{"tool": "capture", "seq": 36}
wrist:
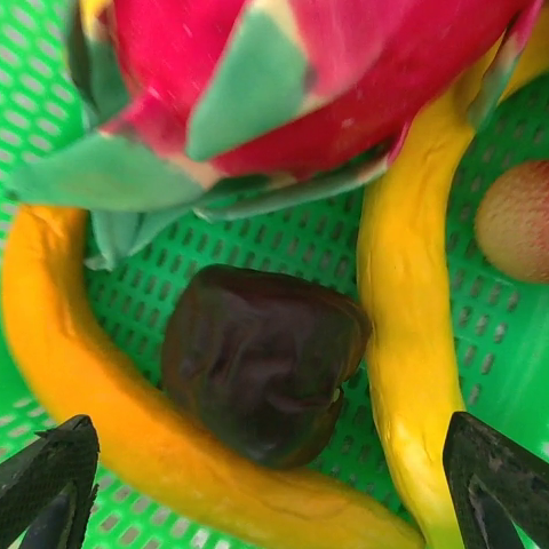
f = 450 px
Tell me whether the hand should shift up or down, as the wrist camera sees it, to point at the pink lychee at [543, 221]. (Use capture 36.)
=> up
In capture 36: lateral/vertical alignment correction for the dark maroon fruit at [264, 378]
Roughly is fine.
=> left 2 mm, up 2 mm
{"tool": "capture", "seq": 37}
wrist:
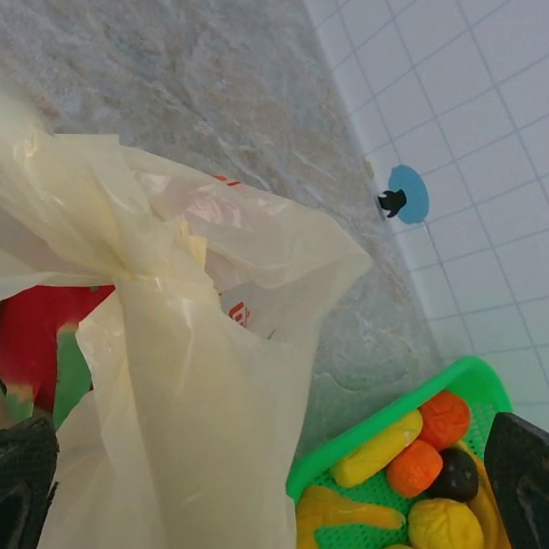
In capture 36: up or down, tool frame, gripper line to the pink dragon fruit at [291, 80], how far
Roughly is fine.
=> up 69 mm
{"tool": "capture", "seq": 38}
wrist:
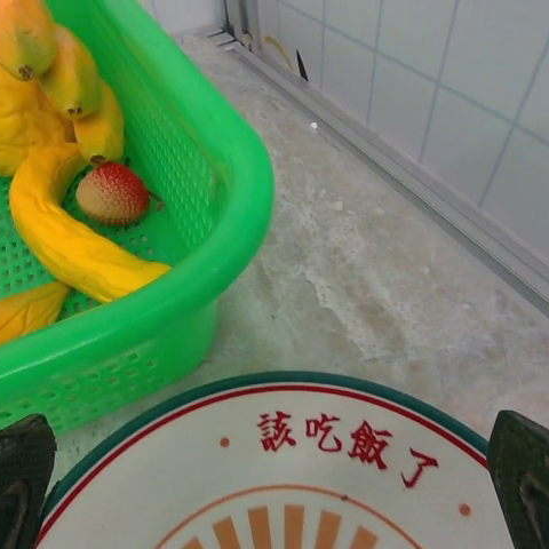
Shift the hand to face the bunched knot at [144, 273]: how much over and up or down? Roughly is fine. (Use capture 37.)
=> left 29 mm, up 29 mm
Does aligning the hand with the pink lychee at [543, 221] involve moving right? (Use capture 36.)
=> yes
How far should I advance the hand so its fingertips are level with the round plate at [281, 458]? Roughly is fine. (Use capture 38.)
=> 54 mm
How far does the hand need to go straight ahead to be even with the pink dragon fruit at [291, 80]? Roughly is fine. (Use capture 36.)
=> 19 mm
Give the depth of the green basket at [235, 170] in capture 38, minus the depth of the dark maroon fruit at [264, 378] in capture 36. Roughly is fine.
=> 40 mm
